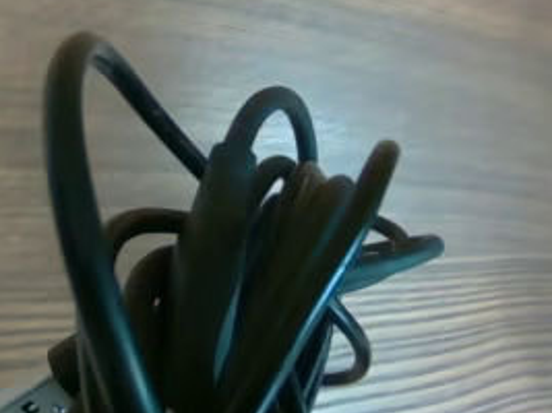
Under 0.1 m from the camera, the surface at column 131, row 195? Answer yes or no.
no
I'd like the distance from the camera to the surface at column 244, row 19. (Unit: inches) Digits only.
10.3
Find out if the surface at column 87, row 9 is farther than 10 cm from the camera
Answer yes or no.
yes
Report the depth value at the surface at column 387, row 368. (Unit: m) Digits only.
0.340
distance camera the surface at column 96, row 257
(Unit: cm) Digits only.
7.3
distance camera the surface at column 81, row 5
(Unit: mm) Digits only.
218
